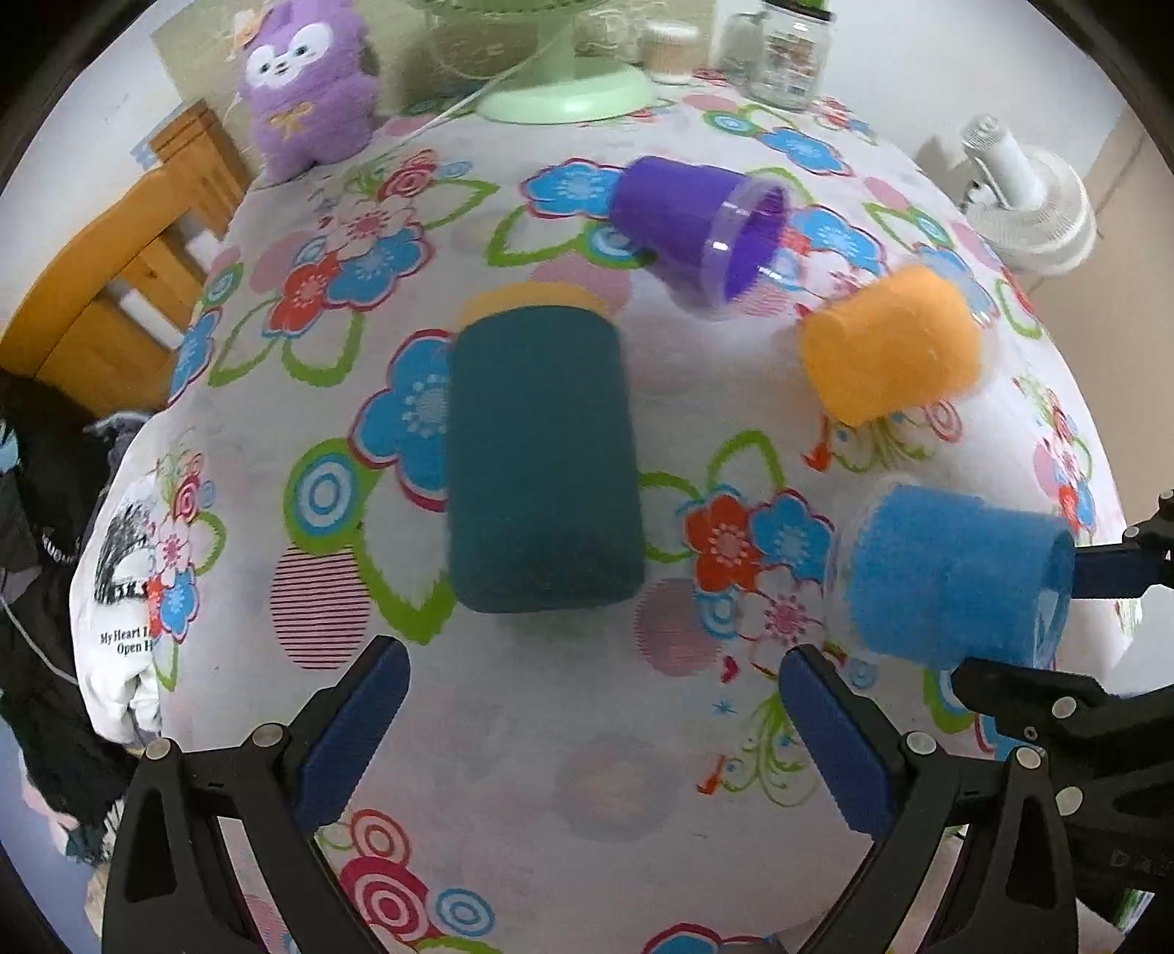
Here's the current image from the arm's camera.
1. Is a leftward move in the image the correct choice for getting from the orange cup near 887,351 to the purple cup near 697,221?
yes
2. A caption banner slides in from one edge of the photo. From which edge, top or bottom, must it come to cover the purple cup near 697,221 before the dark teal cup near 539,463?
top
3. Which side of the orange cup near 887,351, left or right in the image, would need padding to protect it from a sideways knock against the dark teal cup near 539,463?
left
